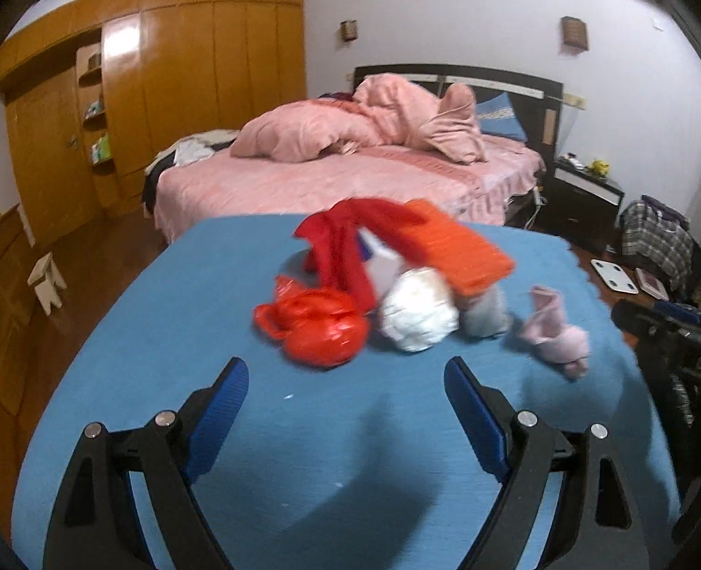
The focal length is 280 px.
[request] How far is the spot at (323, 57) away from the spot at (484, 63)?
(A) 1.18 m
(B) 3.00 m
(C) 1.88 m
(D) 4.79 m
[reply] C
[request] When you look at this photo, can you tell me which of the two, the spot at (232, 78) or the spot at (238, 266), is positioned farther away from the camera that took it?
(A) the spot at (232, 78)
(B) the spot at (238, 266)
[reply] A
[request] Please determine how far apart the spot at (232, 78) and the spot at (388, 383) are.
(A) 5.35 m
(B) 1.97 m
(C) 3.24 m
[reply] C
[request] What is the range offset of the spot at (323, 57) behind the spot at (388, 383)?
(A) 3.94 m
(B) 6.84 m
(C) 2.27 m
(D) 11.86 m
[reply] C
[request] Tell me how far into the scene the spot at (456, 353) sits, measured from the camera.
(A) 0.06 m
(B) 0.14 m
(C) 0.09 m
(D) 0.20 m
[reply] D
